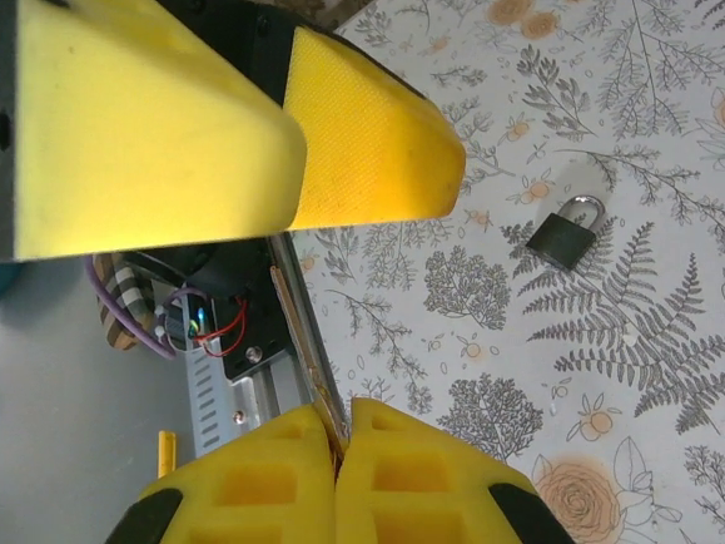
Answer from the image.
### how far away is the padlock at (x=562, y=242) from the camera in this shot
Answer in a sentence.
The padlock at (x=562, y=242) lies at roughly 11.9 in from the camera.

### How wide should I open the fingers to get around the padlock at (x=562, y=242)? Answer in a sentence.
Edge to edge, the padlock at (x=562, y=242) spans 1.2 in.

